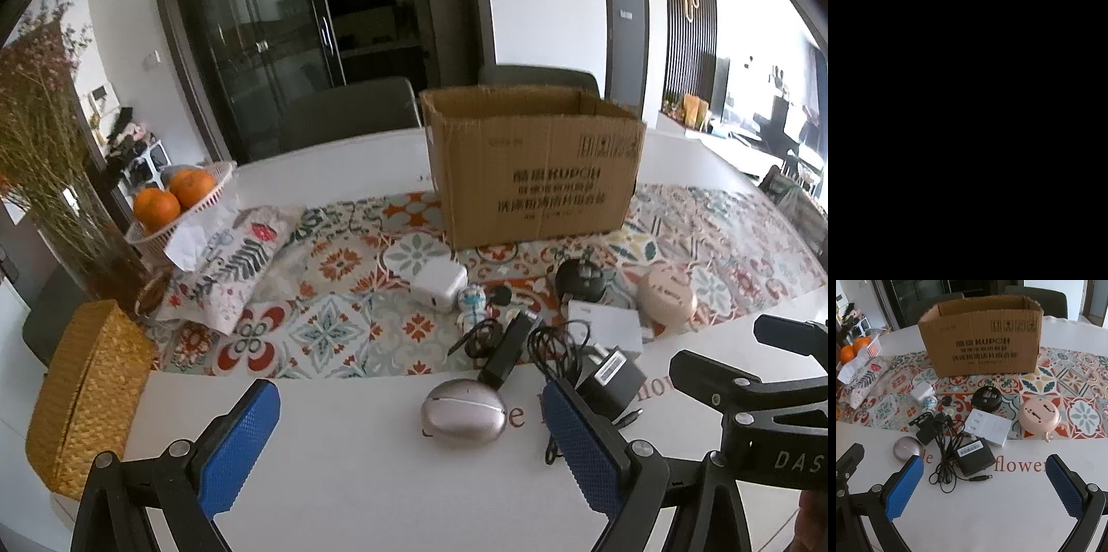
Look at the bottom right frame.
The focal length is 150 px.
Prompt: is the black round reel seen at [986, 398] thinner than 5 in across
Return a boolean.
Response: True

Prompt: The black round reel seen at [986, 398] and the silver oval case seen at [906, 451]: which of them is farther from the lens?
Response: The black round reel, it's more distant.

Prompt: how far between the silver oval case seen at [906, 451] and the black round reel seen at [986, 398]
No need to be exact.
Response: I get 7 in.

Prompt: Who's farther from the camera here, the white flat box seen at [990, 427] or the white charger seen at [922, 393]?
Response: That's the white charger.

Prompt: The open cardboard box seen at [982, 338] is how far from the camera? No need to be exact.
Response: About 10 in from the camera.

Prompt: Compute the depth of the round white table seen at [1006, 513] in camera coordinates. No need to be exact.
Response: 7 in, roughly.

